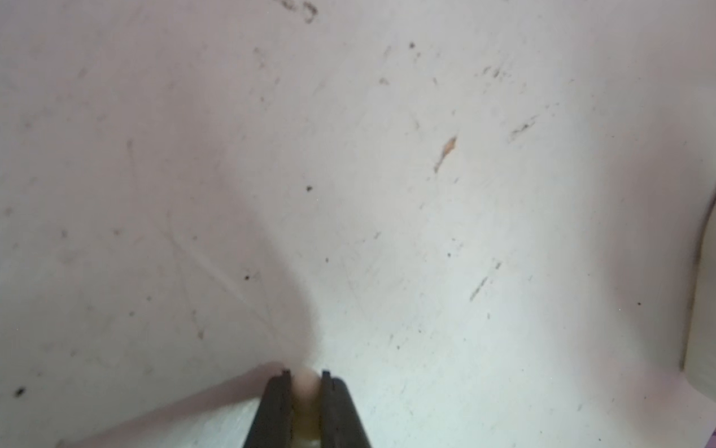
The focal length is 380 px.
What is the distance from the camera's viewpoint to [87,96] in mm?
54

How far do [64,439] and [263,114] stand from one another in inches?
2.88

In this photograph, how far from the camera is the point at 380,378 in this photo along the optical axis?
5.06 inches

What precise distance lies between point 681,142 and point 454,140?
17.0 centimetres

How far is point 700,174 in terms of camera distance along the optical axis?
0.25m

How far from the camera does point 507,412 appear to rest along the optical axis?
0.20m

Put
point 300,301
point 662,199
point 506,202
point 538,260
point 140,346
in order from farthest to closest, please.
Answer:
point 662,199 > point 538,260 > point 506,202 > point 300,301 > point 140,346

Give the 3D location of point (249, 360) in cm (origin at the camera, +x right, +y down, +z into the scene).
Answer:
(-2.8, 3.1, 9.4)

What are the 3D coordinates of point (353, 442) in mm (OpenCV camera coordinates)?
(-2, 38, 76)

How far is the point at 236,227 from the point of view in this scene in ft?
0.26

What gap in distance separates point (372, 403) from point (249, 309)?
6.2 cm

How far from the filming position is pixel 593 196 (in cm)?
17.3

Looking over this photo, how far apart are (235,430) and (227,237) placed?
0.05 m

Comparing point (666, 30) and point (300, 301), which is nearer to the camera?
point (300, 301)

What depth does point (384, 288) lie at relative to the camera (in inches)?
4.51

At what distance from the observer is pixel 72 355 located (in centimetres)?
6.7

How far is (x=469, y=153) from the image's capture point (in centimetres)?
11.5

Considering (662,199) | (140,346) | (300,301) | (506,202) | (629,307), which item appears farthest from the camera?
(629,307)

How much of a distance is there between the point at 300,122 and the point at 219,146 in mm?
18

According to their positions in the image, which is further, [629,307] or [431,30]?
[629,307]

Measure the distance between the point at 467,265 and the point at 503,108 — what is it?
0.05 metres

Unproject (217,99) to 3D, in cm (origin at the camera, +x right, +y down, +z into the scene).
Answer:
(-2.7, -2.2, 6.7)

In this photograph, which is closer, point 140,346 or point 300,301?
point 140,346
